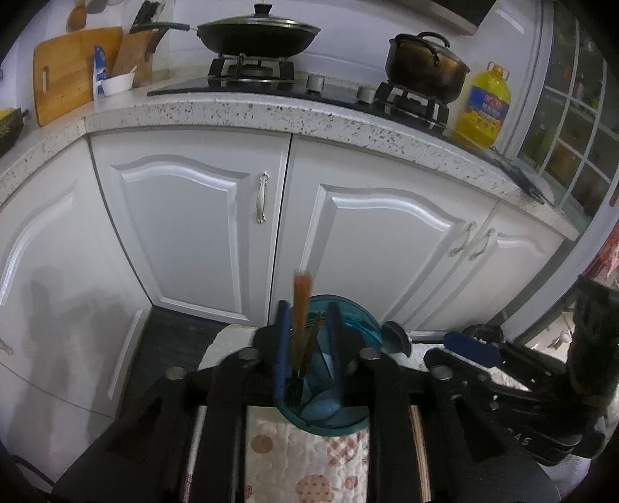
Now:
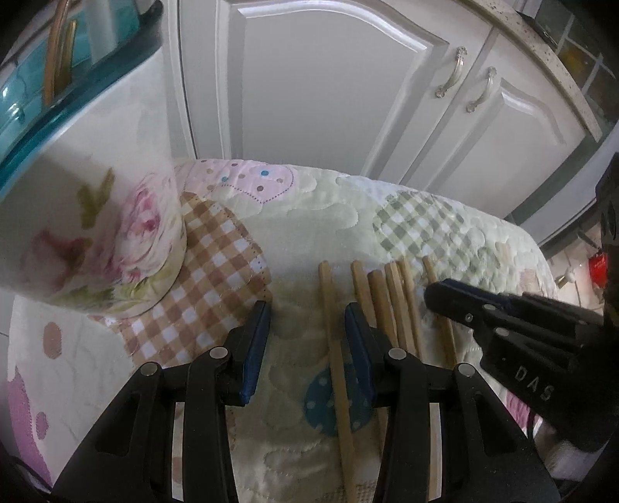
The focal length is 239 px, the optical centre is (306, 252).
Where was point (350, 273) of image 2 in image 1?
hidden
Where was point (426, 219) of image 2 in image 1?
hidden
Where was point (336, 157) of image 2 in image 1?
[377, 296]
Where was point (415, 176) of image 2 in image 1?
[431, 301]
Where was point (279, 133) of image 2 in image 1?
[342, 282]
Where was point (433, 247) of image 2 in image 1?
hidden
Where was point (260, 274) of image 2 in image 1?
hidden
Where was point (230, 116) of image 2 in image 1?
[309, 269]
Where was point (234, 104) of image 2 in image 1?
[314, 263]
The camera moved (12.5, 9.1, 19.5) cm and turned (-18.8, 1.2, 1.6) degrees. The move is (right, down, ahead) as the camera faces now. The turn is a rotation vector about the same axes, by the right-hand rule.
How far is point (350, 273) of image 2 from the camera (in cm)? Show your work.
Same point in image 1: hidden, so can't triangulate
Depth by eye ≈ 14.1 cm
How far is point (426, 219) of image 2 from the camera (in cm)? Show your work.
Same point in image 1: hidden, so can't triangulate
Depth by eye ≈ 17.1 cm
